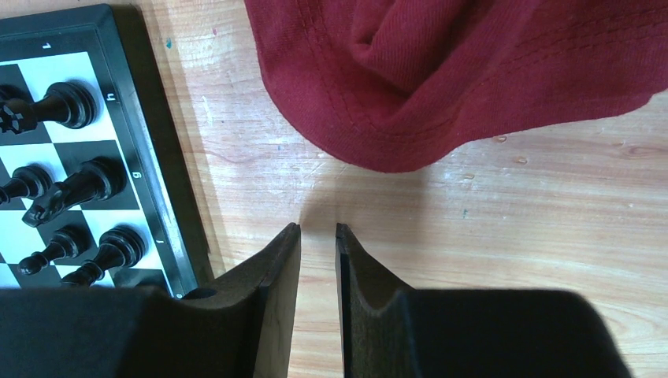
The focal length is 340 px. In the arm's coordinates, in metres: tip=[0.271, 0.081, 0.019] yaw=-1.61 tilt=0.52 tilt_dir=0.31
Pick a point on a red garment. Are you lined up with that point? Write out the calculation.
Red garment: at (402, 78)
Spot straight below the gripper: (319, 227)
Offset right in the picture ~ 0.031 m
Offset up in the picture ~ 0.067 m
Picture right, in the arm's axes = (cos(yaw), sin(yaw)) = (cos(-1.61), sin(-1.61)) = (-0.039, -0.999)
Picture up, in the arm's axes = (-sin(yaw), cos(yaw)) = (0.999, -0.039)
Move = offset right * picture right + offset up * picture up = 0.031 * (-0.039, -0.999) + 0.067 * (0.999, -0.039) = (0.066, -0.034) m
Goal = tip + move = (0.271, 0.081) + (0.066, -0.034) = (0.337, 0.047) m
Length of the move = sqrt(0.066**2 + (-0.034)**2) = 0.074 m
Lined up (within 0.02 m)? 0.074 >= 0.02, so no
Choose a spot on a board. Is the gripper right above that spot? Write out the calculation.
Board: at (82, 46)
Spot straight below the gripper: (319, 227)
Offset right in the picture ~ -0.082 m
Offset up in the picture ~ 0.075 m
Picture right, in the arm's axes = (cos(yaw), sin(yaw)) = (cos(-1.61), sin(-1.61)) = (-0.039, -0.999)
Picture up, in the arm's axes = (-sin(yaw), cos(yaw)) = (0.999, -0.039)
Move = offset right * picture right + offset up * picture up = -0.082 * (-0.039, -0.999) + 0.075 * (0.999, -0.039) = (0.078, 0.079) m
Goal = tip + move = (0.271, 0.081) + (0.078, 0.079) = (0.349, 0.160) m
Length of the move = sqrt(0.078**2 + 0.079**2) = 0.111 m
Lined up (within 0.02 m)? 0.111 >= 0.02, so no
